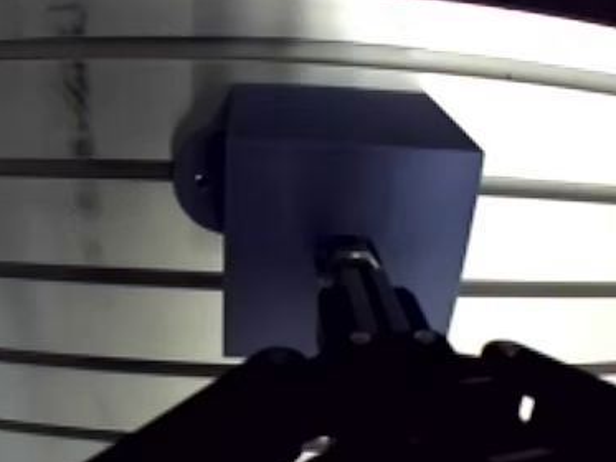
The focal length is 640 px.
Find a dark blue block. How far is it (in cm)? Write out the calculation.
Pixel: (352, 164)
Endpoints: (225, 221), (469, 221)
Apparent span = 469 - 225 = 244 px
Real span: about 7.3 cm
Depth = focal length * real span / apparent span = 640 * 7.3 / 244 = 19.1 cm
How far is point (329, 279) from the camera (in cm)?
17.8
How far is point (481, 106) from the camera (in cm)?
23.7
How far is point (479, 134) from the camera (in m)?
0.24
